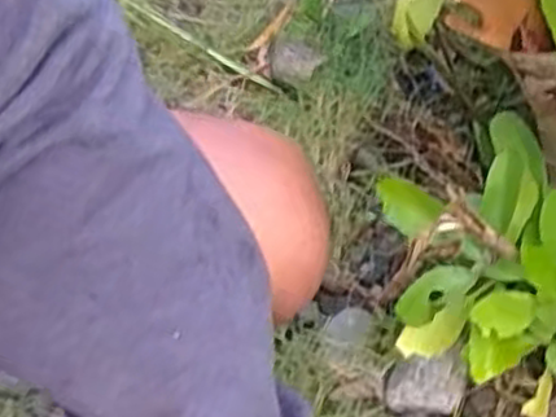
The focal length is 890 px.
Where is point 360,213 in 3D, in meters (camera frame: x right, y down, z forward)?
(0.066, 0.003, 0.707)

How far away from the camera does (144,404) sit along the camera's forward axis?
0.37 m

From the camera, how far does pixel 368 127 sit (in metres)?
0.76

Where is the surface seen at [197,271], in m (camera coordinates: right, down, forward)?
(-0.030, 0.025, 0.374)

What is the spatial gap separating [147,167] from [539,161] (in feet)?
0.93

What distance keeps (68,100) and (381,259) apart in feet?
1.22

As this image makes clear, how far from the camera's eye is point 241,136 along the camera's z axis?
1.500 feet

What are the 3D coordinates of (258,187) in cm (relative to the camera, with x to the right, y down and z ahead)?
(-0.7, -1.1, 44.4)

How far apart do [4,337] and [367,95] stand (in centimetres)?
46.7

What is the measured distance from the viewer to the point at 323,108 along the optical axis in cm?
77.6

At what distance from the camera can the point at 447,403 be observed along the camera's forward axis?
0.59 m

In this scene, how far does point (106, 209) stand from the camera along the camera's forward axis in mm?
356

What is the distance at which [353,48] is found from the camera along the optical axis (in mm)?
812

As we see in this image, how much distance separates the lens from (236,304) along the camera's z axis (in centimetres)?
38.9

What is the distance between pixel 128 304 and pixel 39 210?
0.157 feet

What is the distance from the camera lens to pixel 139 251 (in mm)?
363

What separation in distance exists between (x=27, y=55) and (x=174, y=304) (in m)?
0.11
